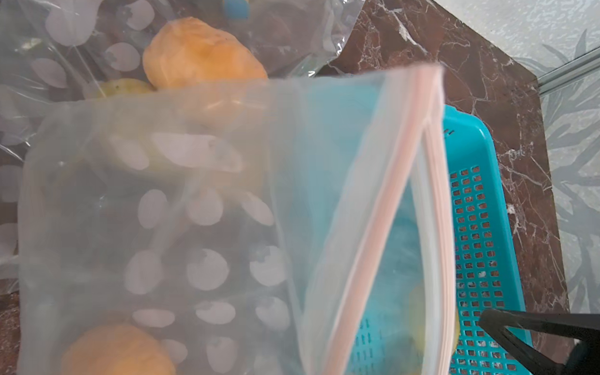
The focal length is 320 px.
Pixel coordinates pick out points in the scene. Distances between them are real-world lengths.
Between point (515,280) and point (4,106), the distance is 19 inches.
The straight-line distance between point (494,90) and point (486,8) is 6 inches.
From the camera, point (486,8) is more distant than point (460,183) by 9 inches.
